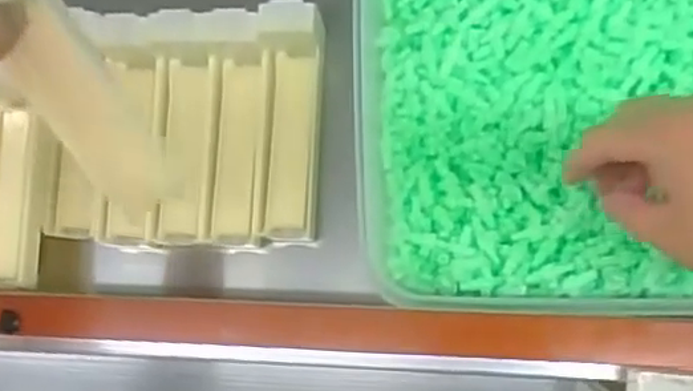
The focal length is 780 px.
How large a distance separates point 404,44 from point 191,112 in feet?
0.480

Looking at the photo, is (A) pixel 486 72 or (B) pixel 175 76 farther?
(B) pixel 175 76

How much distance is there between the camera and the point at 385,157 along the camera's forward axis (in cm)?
43.2

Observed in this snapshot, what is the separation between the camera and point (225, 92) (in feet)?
1.668

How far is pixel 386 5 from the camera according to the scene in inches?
18.10

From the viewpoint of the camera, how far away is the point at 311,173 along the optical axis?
0.501 metres

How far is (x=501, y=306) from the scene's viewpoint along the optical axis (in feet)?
1.325

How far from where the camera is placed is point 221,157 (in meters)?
0.501

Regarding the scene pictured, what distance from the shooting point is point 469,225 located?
0.424 m

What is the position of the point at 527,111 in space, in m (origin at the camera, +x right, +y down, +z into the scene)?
(0.101, -0.046, 0.440)

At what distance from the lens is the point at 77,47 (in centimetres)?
35.2

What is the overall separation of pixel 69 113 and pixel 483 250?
0.218 meters

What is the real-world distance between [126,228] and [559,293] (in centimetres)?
28.1

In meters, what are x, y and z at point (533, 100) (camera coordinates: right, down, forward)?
(0.104, -0.052, 0.441)

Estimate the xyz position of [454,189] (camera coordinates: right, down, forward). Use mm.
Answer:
(60, -3, 437)

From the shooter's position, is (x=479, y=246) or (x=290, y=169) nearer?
(x=479, y=246)

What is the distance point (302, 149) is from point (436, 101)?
102 mm

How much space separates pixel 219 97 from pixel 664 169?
292 mm

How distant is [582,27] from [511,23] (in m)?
0.038

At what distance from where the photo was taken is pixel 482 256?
414 mm
